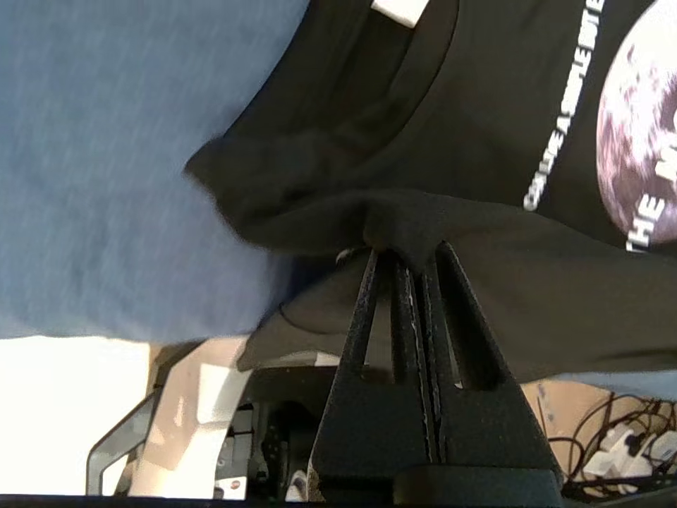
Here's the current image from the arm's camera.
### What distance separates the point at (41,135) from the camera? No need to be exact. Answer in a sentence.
It's roughly 15 cm from the lens.

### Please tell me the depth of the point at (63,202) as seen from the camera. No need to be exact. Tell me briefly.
Approximately 17 cm.

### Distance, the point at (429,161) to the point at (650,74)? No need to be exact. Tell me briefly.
~12 cm

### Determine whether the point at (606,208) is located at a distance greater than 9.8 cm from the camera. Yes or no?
Yes.

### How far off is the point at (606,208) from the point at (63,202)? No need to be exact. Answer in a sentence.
It comes to 24 cm.

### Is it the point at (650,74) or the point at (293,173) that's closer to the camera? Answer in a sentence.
The point at (293,173) sits closer.

